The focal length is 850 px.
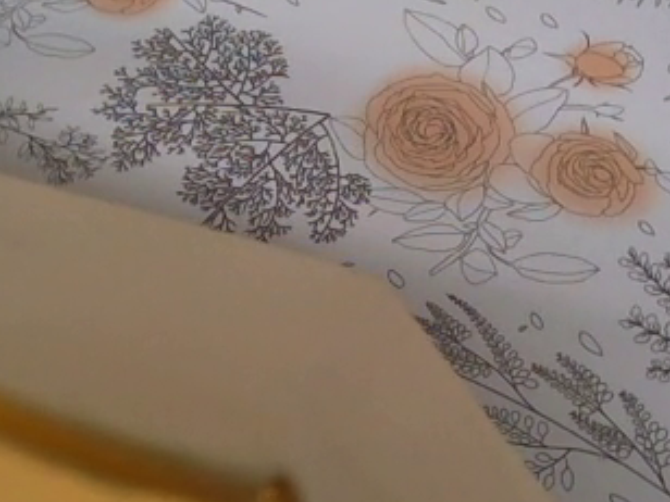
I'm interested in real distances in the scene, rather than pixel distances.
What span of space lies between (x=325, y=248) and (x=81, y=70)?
0.294 feet

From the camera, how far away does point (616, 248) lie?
0.215 m

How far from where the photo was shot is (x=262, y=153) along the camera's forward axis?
22.5 cm

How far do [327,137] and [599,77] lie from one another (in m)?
0.080

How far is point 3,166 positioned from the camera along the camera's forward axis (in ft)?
0.721

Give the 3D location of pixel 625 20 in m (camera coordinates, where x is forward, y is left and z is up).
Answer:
(0.253, -0.086, 0.068)

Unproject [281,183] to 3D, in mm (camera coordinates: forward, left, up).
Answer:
(221, 14, 18)

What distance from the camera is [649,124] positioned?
23.4 cm

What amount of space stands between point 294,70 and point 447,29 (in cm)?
4.7

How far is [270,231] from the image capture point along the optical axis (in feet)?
0.703

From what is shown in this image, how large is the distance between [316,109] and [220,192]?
0.037m

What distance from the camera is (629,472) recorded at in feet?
0.619

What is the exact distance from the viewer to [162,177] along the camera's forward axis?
8.68 inches

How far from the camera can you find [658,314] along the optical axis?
20.7 cm

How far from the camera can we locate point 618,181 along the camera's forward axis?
22.5cm

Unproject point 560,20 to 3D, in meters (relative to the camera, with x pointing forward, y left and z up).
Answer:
(0.252, -0.066, 0.068)
